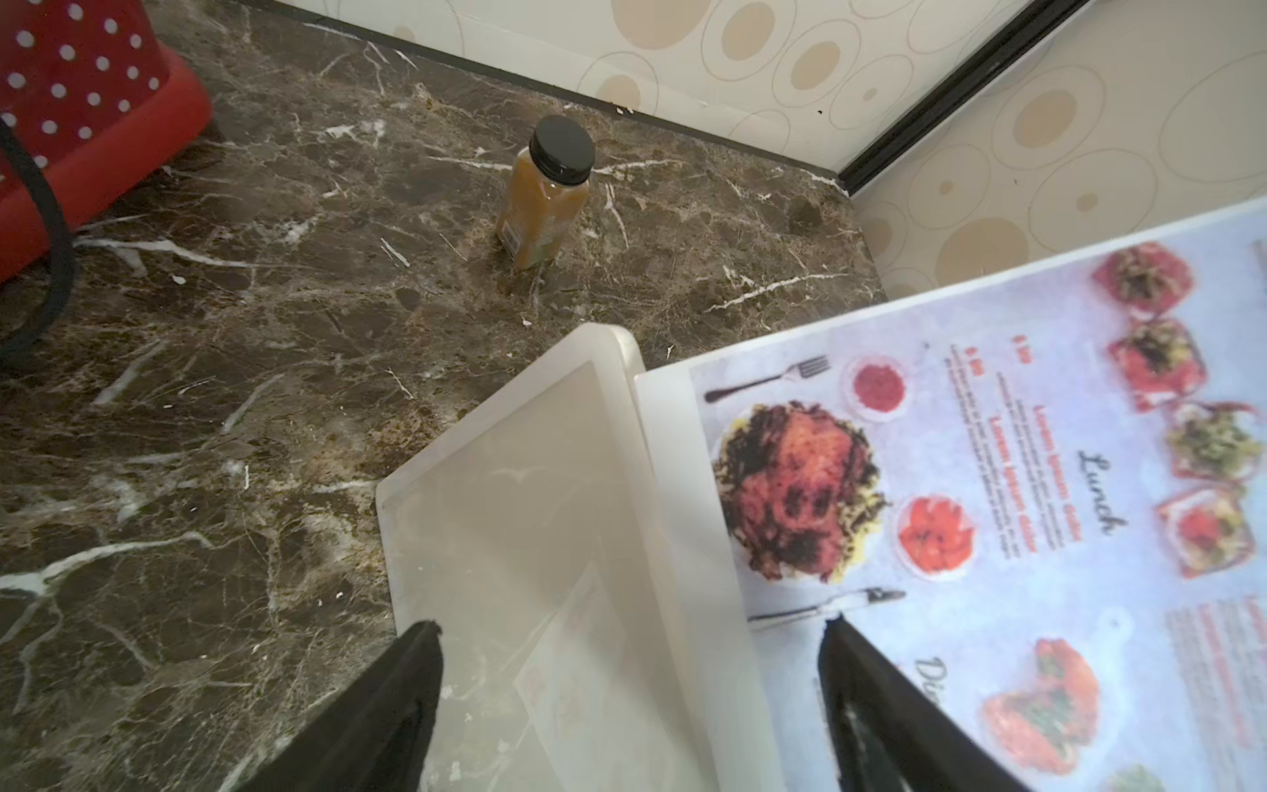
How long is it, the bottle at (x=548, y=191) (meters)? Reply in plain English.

The longest measurement of the bottle at (x=548, y=191) is around 0.111 m.

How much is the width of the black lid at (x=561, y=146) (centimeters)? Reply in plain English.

A gripper closing on the black lid at (x=561, y=146) needs an opening of about 4.1 cm.

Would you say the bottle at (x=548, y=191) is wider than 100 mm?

no

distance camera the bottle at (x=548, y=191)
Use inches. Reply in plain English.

Measured from the camera, the bottle at (x=548, y=191) is 11.8 in away.

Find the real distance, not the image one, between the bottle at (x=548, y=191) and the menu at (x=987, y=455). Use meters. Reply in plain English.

The menu at (x=987, y=455) lies at a distance from the bottle at (x=548, y=191) of about 0.280 m.

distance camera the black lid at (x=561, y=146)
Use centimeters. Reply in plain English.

In camera coordinates, the black lid at (x=561, y=146) has a depth of 28.9 cm.

